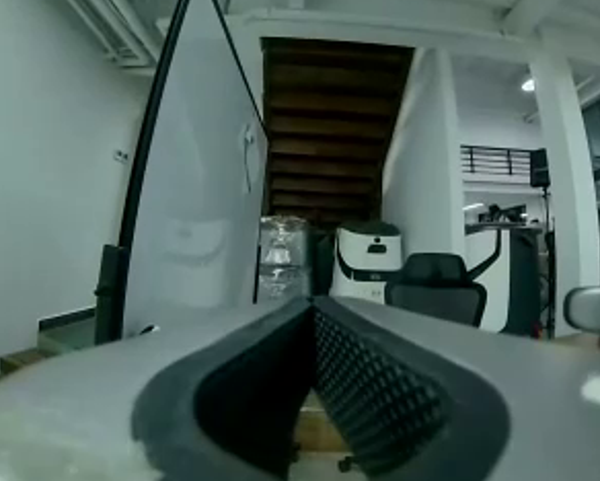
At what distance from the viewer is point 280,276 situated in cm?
269.6

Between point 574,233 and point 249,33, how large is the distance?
8.752ft

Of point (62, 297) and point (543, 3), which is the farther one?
point (62, 297)

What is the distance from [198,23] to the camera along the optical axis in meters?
0.501

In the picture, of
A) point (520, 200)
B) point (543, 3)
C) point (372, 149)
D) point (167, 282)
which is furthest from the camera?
point (520, 200)

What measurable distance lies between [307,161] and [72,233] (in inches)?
89.99

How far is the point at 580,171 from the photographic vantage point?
169.1 centimetres

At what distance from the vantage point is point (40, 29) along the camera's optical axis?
138.1cm

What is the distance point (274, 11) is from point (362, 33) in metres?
0.643

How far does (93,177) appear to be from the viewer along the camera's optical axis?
238.5 centimetres

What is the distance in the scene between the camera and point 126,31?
5.781 ft

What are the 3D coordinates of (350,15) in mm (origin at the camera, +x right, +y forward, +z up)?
(348, 1650, 1445)

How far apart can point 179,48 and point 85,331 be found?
2.517 meters

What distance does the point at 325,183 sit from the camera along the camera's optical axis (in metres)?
3.374

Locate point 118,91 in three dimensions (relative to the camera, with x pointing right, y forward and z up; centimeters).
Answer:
(-174.2, 242.3, 129.3)

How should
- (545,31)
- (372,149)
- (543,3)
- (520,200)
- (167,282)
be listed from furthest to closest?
(520,200), (372,149), (545,31), (543,3), (167,282)

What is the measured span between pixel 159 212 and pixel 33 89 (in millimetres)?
2044

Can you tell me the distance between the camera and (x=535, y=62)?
1820mm

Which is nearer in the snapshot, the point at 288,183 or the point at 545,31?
the point at 545,31

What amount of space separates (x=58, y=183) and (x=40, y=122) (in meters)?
0.497

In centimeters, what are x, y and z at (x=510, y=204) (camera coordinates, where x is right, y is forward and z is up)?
(546.2, 730.3, 62.5)

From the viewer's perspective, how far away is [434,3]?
5.466 feet
